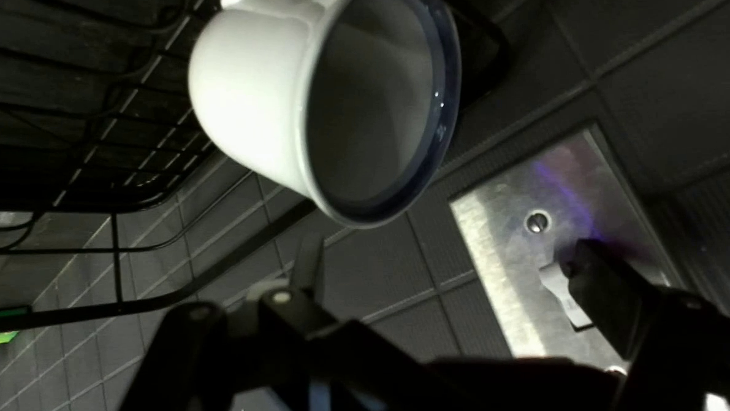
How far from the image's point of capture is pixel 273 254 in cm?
28.8

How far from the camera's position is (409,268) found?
0.220 metres

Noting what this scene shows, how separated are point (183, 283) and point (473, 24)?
0.303m

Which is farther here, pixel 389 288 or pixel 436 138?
pixel 389 288

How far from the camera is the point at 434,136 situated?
0.650 feet

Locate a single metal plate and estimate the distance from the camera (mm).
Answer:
[504,244], 185 mm

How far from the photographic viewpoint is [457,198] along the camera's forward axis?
0.660ft

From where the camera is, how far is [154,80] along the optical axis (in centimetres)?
23.2

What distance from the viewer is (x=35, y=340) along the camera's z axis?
1.950 feet

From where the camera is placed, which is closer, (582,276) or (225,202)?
(582,276)

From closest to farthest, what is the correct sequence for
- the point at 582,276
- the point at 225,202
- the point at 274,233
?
the point at 582,276 < the point at 274,233 < the point at 225,202

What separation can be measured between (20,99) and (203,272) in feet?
0.550

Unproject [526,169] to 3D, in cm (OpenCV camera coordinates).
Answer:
(6.5, -1.4, 18.1)

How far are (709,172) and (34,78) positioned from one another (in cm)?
27.4

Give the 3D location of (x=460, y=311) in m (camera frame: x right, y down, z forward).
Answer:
(0.043, 0.047, 0.201)

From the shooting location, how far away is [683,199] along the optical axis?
0.150 m

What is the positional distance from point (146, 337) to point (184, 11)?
30.6cm

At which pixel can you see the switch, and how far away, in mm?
[566,293], 163 mm

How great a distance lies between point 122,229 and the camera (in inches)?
16.92
